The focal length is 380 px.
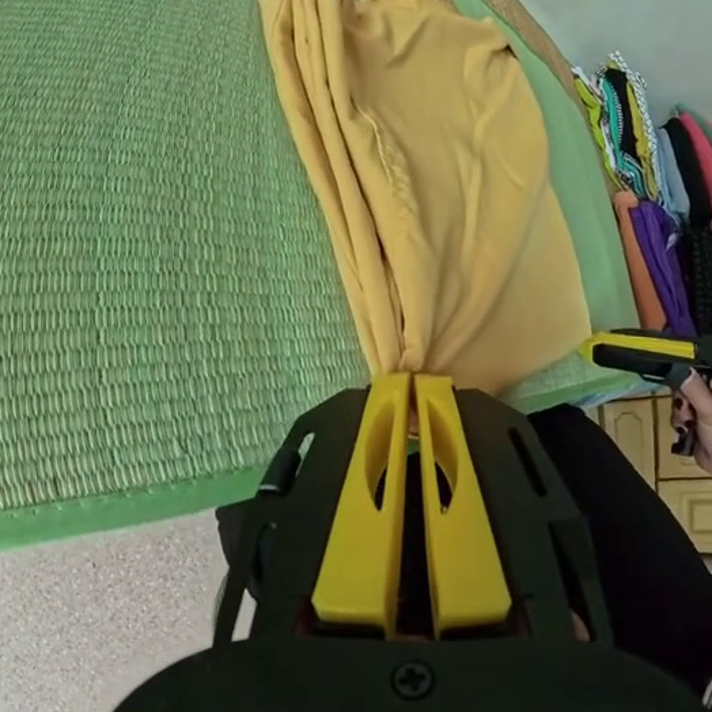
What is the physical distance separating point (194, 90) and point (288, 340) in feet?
0.549

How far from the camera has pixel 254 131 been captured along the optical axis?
21.5cm

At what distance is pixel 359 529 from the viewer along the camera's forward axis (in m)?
0.073

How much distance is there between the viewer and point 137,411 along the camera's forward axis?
0.152 m

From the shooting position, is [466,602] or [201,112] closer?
[466,602]

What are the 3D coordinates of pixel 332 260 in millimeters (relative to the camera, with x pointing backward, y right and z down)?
(-227, -15, -58)

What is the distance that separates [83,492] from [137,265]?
0.334 ft

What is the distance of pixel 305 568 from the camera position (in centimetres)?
6.6

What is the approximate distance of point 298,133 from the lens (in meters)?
0.216

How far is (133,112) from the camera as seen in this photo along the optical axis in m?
0.170

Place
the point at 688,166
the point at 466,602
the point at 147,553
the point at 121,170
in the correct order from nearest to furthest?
the point at 466,602 → the point at 121,170 → the point at 147,553 → the point at 688,166

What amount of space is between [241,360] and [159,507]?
0.257 feet

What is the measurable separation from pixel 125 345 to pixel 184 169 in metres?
0.099

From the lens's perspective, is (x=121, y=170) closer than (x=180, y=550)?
Yes

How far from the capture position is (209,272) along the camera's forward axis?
0.607 feet

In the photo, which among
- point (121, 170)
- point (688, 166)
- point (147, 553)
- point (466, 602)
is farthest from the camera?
point (688, 166)

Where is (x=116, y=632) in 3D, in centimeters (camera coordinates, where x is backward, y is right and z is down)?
(-53.4, -48.9, 50.7)

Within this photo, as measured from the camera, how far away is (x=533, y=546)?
2.52 inches

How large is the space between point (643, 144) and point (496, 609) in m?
1.147

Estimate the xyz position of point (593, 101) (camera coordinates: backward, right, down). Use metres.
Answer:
(-0.808, 0.630, -0.744)

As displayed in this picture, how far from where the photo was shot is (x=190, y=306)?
17.5 cm

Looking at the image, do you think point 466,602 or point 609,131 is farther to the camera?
point 609,131

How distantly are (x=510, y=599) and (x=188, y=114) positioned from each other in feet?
0.857
